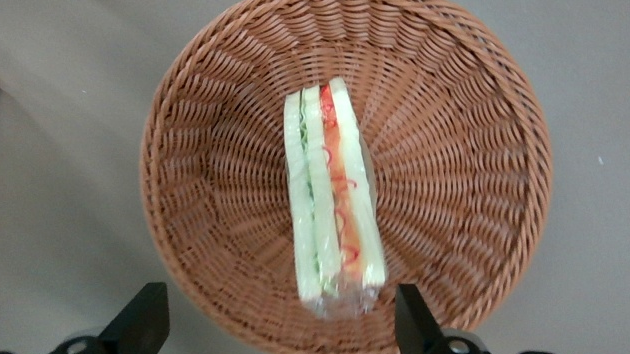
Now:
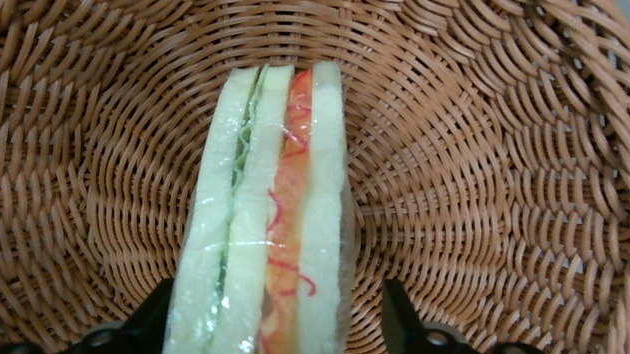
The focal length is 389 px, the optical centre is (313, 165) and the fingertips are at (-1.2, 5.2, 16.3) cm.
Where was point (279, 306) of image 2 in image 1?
[341, 195]
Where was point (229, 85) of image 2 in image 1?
[287, 104]
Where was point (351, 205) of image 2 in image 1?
[366, 148]
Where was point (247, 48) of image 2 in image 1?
[290, 82]
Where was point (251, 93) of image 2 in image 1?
[300, 105]
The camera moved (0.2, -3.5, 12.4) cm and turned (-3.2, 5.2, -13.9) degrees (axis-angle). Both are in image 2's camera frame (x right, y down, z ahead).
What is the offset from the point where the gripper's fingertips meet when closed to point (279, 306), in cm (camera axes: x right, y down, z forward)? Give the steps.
Match in image 1: (341, 195)
Lens distortion: small
Corrected for the turn = (341, 195) rotated by (3.2, -5.2, 13.9) degrees = (301, 175)
Disparity in y = 175 - 306 = -131 px
Pixels from centre = 175 - 165 = 10 px
Depth = (focal length * move down - pixels from centre * move ahead) / disparity = (389 * (-3.5) - 10 * 12.4) / (-131) = (-1361.5 - 124) / (-131) = -1485.5 / (-131) = 11.3 cm
Right of the camera = (x - centre x) * depth / focal length = (279 - 313) * 11.3 / 389 = -1.0 cm
Down from the camera = (y - centre y) * depth / focal length = (306 - 165) * 11.3 / 389 = 4.1 cm
Offset = (right, down, depth) - fingertips = (-1.0, 4.1, 11.3) - (-1.2, 5.2, 16.3) = (0.2, -1.1, -5.0) cm
Is that point where the fingertips would close? no
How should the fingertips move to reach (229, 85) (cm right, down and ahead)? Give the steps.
Match in image 1: (287, 104)
Lens distortion: small
Corrected for the turn = (287, 104) rotated by (3.2, -5.2, 13.9) degrees = (270, 72)
Disparity in x = 270 - 229 = 41 px
Pixels from centre = 270 - 313 = -43 px
Depth = (focal length * move right - pixels from centre * move ahead) / disparity = (389 * 0.2 - (-43) * 12.4) / 41 = (77.8 - (-533.2)) / 41 = 611 / 41 = 14.9 cm
Right of the camera = (x - centre x) * depth / focal length = (229 - 313) * 14.9 / 389 = -3.2 cm
Down from the camera = (y - centre y) * depth / focal length = (85 - 165) * 14.9 / 389 = -3.1 cm
Offset = (right, down, depth) - fingertips = (-3.2, -3.1, 14.9) - (-1.2, 5.2, 16.3) = (-2.0, -8.3, -1.4) cm
Is that point where the fingertips would close? no
